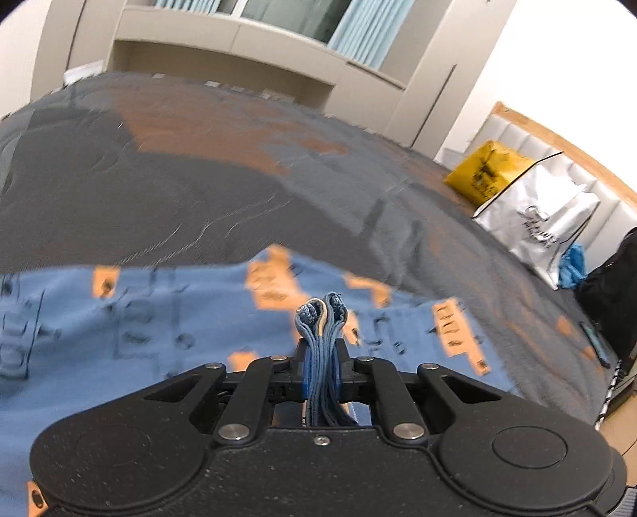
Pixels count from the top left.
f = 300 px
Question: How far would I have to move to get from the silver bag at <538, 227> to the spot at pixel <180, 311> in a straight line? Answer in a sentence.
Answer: The spot at pixel <180, 311> lies at a distance from the silver bag at <538, 227> of about 82.4 cm.

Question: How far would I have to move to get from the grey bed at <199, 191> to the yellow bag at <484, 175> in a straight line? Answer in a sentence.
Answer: The yellow bag at <484, 175> lies at a distance from the grey bed at <199, 191> of about 89.8 cm.

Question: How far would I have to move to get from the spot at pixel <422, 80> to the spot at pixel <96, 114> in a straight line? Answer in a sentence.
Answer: The spot at pixel <96, 114> lies at a distance from the spot at pixel <422, 80> of about 192.7 cm.

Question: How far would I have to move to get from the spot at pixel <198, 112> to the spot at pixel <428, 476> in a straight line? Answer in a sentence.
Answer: The spot at pixel <428, 476> lies at a distance from the spot at pixel <198, 112> of about 72.1 cm.

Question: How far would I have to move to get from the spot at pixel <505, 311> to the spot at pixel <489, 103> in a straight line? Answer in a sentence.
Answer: The spot at pixel <489, 103> lies at a distance from the spot at pixel <505, 311> of about 194.3 cm.

